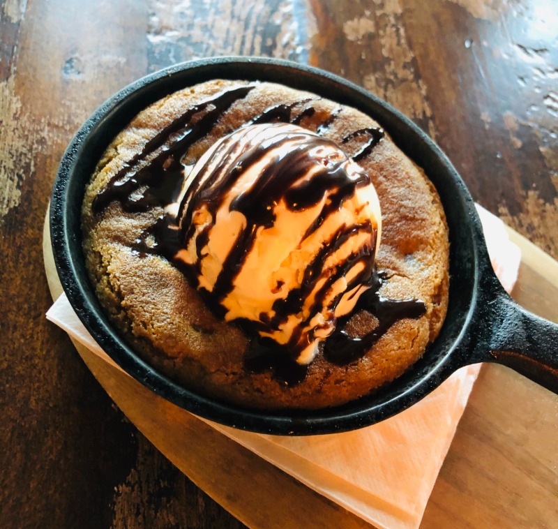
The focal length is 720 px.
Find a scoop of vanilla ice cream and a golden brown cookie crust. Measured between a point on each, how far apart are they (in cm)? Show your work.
Scoop of vanilla ice cream: at (280, 232), depth: about 23.5 cm
Golden brown cookie crust: at (224, 345), depth: about 25.2 cm
Difference across the image: about 4.3 cm
Depth difference = 25.2 - 23.5 = 1.7 cm
Total distance = sqrt(difference across the image^2 + depth difference^2) = sqrt(4.3^2 + 1.7^2) = 4.6 cm
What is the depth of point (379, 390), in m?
0.26
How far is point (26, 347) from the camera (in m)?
0.28
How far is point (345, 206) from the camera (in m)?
0.24
